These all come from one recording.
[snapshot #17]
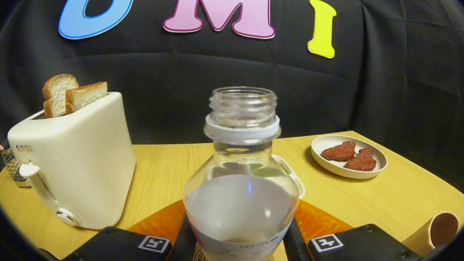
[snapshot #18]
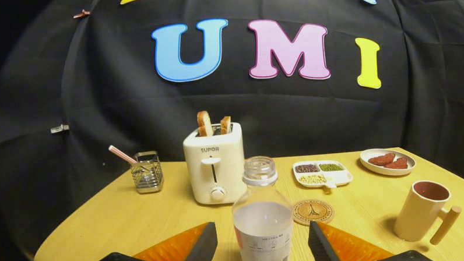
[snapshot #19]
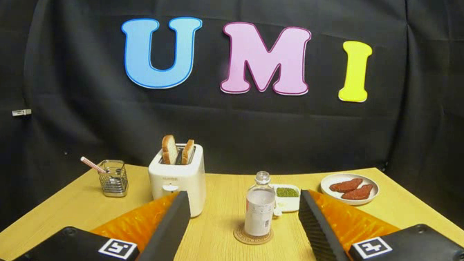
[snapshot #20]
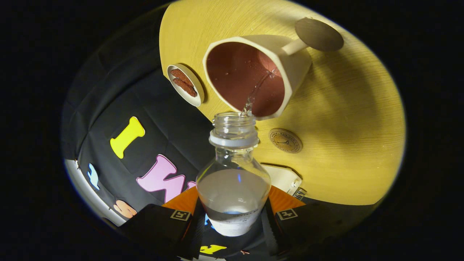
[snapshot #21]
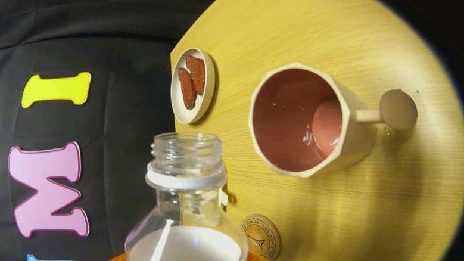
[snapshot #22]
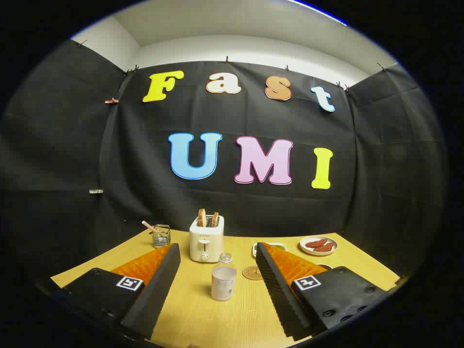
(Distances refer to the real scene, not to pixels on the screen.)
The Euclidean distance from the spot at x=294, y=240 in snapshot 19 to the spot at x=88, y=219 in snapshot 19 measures 20.0 inches.
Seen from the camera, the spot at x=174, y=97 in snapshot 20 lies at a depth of 25.3 inches.
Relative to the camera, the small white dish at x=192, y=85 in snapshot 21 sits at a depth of 19.0 inches.
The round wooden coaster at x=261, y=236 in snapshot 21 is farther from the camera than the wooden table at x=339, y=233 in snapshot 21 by 3.7 inches.
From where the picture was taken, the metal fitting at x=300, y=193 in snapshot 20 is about 18.1 inches away.
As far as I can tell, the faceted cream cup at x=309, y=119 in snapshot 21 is 8.7 inches from the camera.
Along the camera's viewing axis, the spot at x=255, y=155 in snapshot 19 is 35.5 inches out.
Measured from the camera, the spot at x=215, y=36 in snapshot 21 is 16.9 inches away.
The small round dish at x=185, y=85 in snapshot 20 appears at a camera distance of 14.4 inches.
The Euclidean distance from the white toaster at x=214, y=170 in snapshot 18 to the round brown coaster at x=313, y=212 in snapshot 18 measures 8.4 inches.
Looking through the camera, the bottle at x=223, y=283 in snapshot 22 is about 10.9 inches away.
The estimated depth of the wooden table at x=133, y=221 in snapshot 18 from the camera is 12.8 inches.
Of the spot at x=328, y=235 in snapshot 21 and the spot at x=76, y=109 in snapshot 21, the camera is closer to the spot at x=328, y=235 in snapshot 21.
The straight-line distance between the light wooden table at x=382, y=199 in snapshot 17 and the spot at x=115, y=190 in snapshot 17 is 16.9 inches.
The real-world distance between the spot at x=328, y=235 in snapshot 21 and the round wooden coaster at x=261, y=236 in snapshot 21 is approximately 5.0 inches.
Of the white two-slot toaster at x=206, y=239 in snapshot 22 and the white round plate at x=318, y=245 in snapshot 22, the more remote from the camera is the white round plate.
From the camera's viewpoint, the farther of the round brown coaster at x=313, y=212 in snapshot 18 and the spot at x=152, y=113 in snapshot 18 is the spot at x=152, y=113 in snapshot 18.
